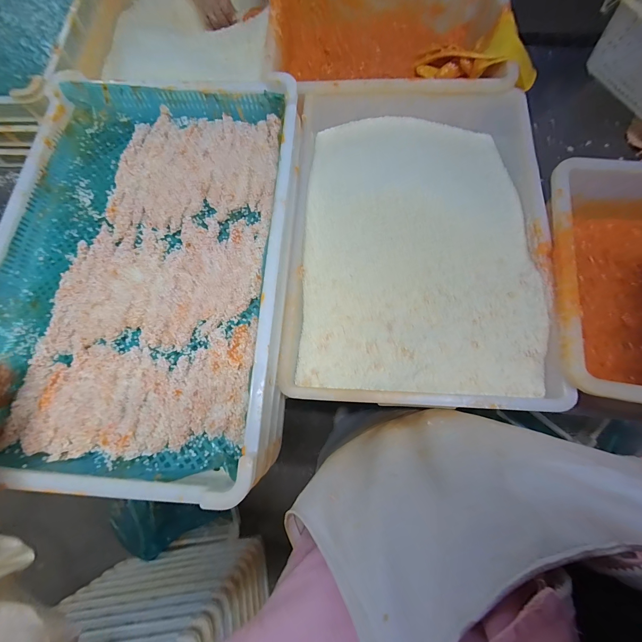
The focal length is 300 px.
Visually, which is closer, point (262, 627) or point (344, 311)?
point (262, 627)

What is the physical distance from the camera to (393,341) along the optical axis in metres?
0.514

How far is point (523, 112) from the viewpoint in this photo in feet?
1.844

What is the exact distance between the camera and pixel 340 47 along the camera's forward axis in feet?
2.497

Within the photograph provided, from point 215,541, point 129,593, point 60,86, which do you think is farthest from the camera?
point 215,541

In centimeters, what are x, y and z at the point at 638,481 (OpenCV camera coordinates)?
(23.3, 11.7, 22.1)

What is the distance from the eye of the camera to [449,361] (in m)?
0.470

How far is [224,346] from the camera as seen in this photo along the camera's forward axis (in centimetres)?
38.7

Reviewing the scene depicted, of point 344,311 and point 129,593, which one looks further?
point 129,593

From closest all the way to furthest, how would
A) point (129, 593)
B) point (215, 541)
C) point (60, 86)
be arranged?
point (60, 86) → point (129, 593) → point (215, 541)

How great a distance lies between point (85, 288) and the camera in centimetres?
41.4

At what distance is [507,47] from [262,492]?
1.592 m

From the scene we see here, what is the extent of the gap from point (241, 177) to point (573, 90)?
0.889 m

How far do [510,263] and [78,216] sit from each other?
694mm

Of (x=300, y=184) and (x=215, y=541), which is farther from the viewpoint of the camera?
(x=215, y=541)

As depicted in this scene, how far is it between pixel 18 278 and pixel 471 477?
61.0 centimetres

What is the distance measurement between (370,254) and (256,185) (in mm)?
225

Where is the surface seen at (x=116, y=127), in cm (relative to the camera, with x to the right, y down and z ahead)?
(-34.9, -33.0, 51.7)

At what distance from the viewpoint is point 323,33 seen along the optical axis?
2.534 feet

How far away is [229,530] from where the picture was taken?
4.014 feet

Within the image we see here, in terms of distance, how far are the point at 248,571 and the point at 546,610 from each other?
3.872 ft

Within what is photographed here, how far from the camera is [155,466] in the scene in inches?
14.03

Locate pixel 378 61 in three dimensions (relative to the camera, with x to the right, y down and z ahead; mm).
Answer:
(138, -618, 721)
